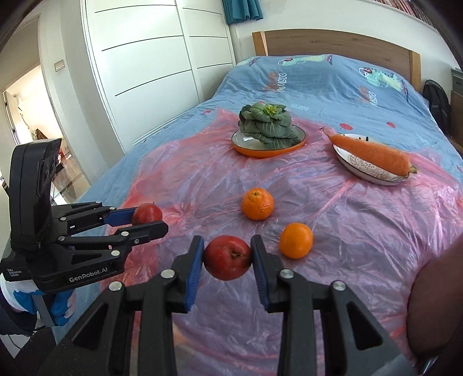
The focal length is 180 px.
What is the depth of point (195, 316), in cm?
15.3
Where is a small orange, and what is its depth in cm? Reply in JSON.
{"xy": [257, 204], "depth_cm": 22.9}
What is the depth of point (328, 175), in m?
0.26
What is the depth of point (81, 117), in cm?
91.6
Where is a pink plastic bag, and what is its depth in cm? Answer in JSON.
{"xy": [375, 235], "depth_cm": 16.0}
